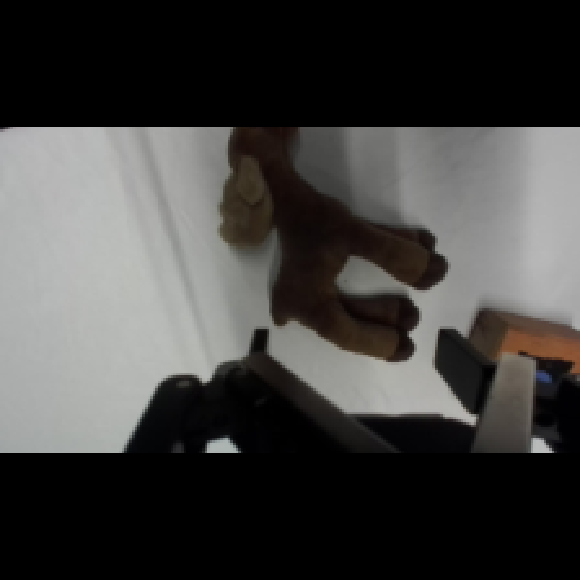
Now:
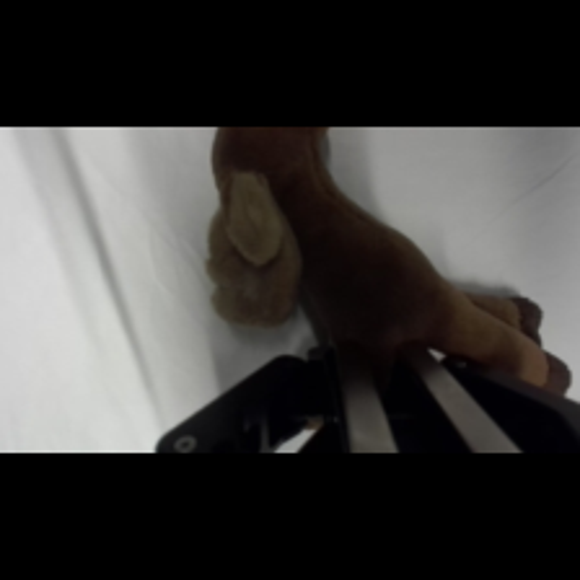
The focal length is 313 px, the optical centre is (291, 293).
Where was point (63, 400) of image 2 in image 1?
[104, 306]
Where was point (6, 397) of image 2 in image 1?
[68, 304]
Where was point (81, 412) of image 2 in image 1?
[115, 315]
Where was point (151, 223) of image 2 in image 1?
[157, 196]
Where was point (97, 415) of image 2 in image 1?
[125, 317]
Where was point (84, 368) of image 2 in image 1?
[117, 287]
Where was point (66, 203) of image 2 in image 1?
[105, 182]
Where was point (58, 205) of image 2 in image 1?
[100, 183]
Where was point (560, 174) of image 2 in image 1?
[409, 171]
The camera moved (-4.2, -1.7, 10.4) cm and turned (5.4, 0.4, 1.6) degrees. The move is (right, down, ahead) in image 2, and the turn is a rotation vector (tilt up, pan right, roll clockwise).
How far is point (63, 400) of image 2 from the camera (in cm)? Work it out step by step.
In image 1: (104, 306)
Lens distortion: small
With the camera's turn undone = (104, 306) rotated by (-5.4, -0.4, -1.6) degrees = (100, 341)
Disparity in y = 341 − 400 = -59 px
Pixels from centre = 341 − 293 = 48 px
Depth = (focal length × move down − pixels from centre × move ahead) ÷ disparity = (313 × (-1.7) − 48 × 10.4) ÷ (-59) = (-532.1 − 499.2) ÷ (-59) = -1031.3 ÷ (-59) = 17.5 cm
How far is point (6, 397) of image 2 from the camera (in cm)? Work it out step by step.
In image 1: (68, 304)
Lens distortion: small
With the camera's turn undone = (68, 304) rotated by (-5.4, -0.4, -1.6) degrees = (64, 340)
Disparity in x = 64 − 6 = 58 px
Pixels from centre = 64 − 291 = -227 px
Depth = (focal length × move right − pixels from centre × move ahead) ÷ disparity = (313 × (-4.2) − (-227) × 10.4) ÷ 58 = (-1314.6 − (-2360.8)) ÷ 58 = 1046.2 ÷ 58 = 18.0 cm
